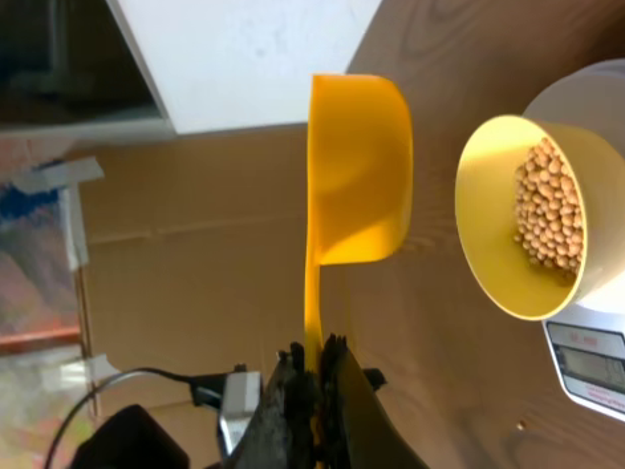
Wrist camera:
### If this photo were printed as a transparency, would the pale-yellow bowl @ (x=527, y=291) appear on the left or right when viewed face-down?
A. left
B. right
A. left

### If this photo were printed on thin paper and viewed from the front, which side would the pale-yellow bowl @ (x=527, y=291) be on, left or right?
A. right
B. left
A. right

